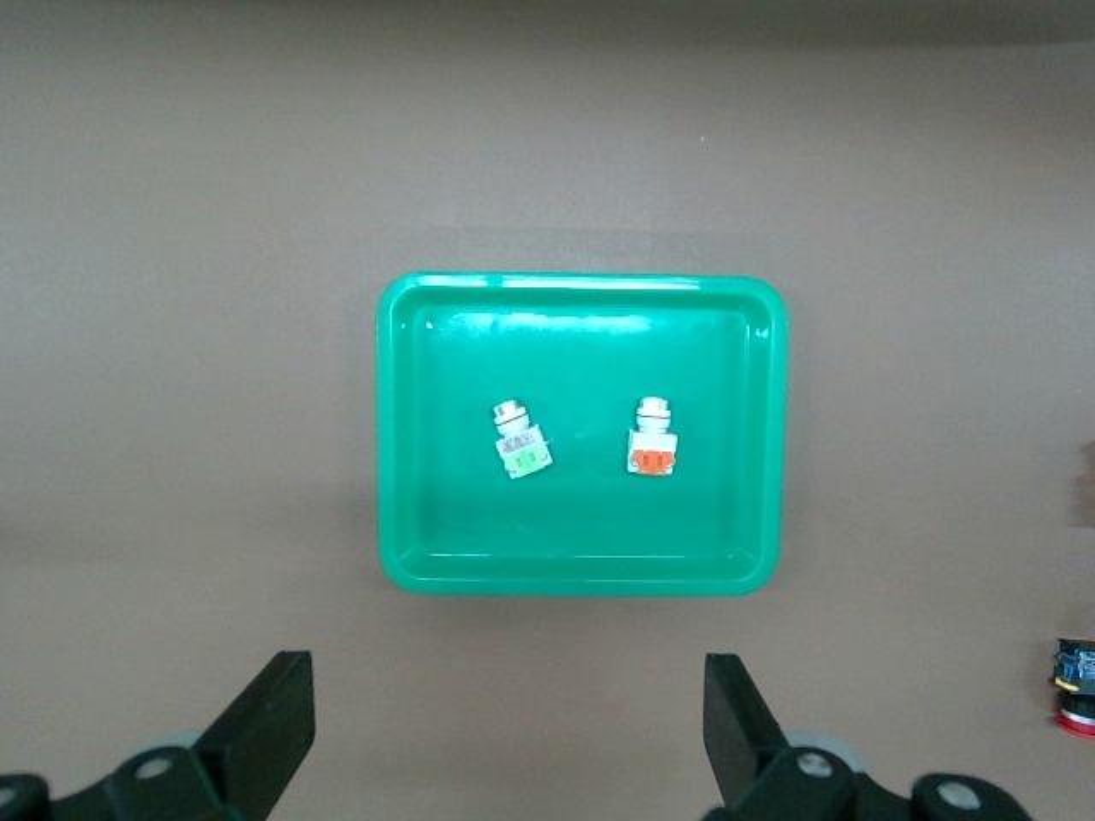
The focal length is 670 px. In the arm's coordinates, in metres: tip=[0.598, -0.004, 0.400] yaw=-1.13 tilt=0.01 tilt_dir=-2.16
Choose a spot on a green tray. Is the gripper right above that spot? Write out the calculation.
Green tray: pixel (575, 346)
Going straight down, the gripper lands at: (537, 448)
Gap right in the image: about 0.033 m
Gap up in the image: about 0.082 m
Image right, in the arm's axes = (cos(yaw), sin(yaw)) = (cos(-1.13), sin(-1.13)) = (0.427, -0.904)
Image up, in the arm's axes = (-sin(yaw), cos(yaw)) = (0.904, 0.427)
Move = gap right * image right + gap up * image up = 0.033 * (0.427, -0.904) + 0.082 * (0.904, 0.427) = (0.088, 0.005) m
New position = tip + move = (0.598, -0.004) + (0.088, 0.005) = (0.686, 0.001) m
Length of the move = sqrt(0.088^2 + 0.005^2) = 0.088 m
Lined up (within 0.02 m)? 0.088 >= 0.02, so no
